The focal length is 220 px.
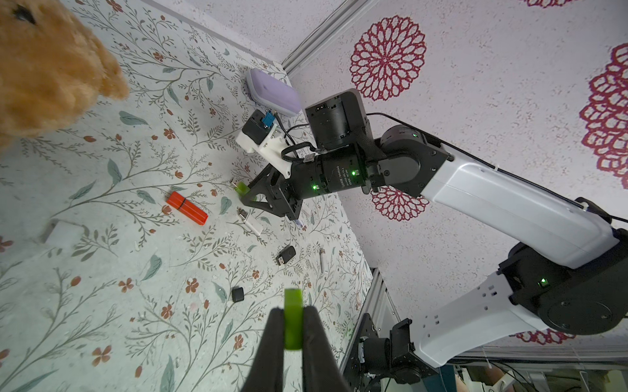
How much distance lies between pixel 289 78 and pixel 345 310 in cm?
69.4

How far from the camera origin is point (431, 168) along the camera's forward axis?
24.8 cm

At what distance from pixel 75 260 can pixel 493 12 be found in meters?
0.872

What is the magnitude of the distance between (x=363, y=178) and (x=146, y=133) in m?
0.283

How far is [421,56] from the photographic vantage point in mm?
611

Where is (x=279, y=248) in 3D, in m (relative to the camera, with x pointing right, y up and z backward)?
(-0.037, -0.095, -0.410)

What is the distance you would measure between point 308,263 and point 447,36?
651 mm

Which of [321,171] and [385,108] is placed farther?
[385,108]

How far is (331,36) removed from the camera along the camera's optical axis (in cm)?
67.4

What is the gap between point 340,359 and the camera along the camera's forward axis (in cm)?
44.5

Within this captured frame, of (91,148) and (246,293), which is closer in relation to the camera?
(91,148)

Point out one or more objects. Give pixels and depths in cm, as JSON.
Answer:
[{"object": "green cover", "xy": [293, 301], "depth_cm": 8.9}]

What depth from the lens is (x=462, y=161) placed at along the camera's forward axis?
0.239 meters

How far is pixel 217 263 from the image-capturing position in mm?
296

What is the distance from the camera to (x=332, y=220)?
2.086ft

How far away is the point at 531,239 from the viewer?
0.254m

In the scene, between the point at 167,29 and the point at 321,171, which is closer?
the point at 321,171

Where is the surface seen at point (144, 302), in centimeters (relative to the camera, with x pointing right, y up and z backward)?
(-15.4, -10.2, -22.0)
